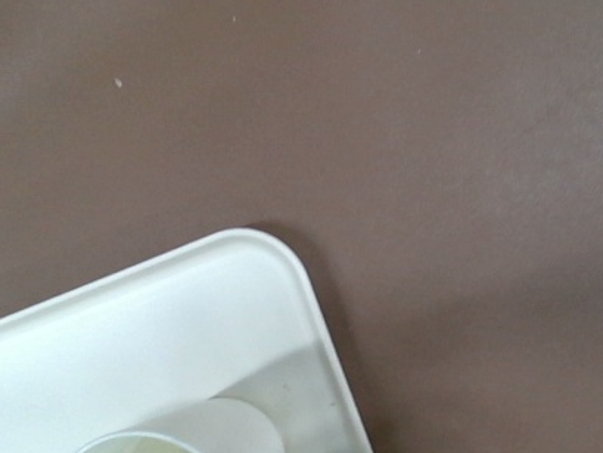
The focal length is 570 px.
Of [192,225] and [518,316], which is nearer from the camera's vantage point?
[518,316]

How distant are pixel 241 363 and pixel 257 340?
0.046ft

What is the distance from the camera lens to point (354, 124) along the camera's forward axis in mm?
265

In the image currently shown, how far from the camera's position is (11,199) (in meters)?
0.303

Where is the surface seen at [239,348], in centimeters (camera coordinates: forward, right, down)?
(27.2, -2.9, 5.8)

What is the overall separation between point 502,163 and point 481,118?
2.2cm

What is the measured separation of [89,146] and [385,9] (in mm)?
157

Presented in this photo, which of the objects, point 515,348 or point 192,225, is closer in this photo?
point 515,348

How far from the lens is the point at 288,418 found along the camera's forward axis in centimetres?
26.6

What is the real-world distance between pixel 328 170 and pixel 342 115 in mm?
26

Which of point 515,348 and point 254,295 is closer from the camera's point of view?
point 515,348

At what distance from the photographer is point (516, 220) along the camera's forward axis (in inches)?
9.75

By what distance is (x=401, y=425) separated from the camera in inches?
10.09

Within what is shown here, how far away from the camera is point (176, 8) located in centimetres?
28.6

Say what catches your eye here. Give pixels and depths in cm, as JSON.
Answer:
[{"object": "tray", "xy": [310, 422], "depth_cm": 26.3}]

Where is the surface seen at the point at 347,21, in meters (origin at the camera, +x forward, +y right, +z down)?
(0.267, 0.021, -0.093)

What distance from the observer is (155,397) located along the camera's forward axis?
0.923 ft

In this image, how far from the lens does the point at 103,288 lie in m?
0.284
